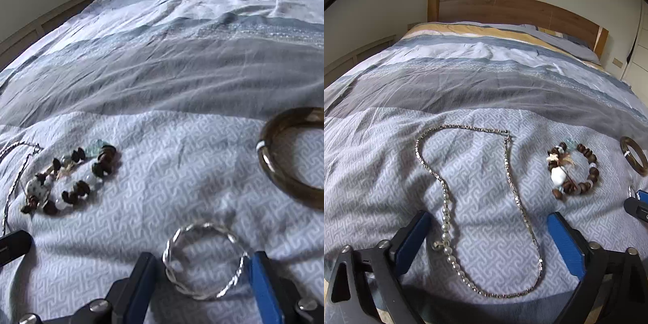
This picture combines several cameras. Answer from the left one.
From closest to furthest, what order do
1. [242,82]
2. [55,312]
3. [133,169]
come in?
1. [55,312]
2. [133,169]
3. [242,82]

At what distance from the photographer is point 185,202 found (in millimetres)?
129

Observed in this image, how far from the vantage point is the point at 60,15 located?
1.425 metres

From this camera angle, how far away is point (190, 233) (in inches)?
4.61

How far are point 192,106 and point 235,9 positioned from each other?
0.977 ft

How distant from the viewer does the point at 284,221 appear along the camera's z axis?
0.348 ft

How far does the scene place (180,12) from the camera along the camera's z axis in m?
0.411

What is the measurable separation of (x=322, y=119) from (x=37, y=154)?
0.234 metres

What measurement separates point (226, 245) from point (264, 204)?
0.029 meters

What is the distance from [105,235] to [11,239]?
2.84 inches

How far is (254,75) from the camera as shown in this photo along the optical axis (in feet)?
0.641

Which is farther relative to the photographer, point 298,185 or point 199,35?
point 199,35

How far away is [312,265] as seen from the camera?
88mm

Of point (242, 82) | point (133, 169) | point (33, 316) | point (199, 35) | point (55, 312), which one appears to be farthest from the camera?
point (199, 35)

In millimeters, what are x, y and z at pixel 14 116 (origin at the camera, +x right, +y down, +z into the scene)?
(-213, -70, 309)

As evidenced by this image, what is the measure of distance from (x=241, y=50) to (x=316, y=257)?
217 mm

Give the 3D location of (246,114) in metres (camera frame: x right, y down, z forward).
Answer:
(0.057, -0.033, 0.162)

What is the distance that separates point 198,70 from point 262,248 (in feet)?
0.579

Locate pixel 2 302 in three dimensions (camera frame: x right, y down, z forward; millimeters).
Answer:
(-113, 87, 123)

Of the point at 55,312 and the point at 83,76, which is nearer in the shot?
the point at 55,312

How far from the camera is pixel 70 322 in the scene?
0.210ft

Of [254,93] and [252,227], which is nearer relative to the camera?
[252,227]

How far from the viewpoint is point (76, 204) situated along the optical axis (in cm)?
15.4
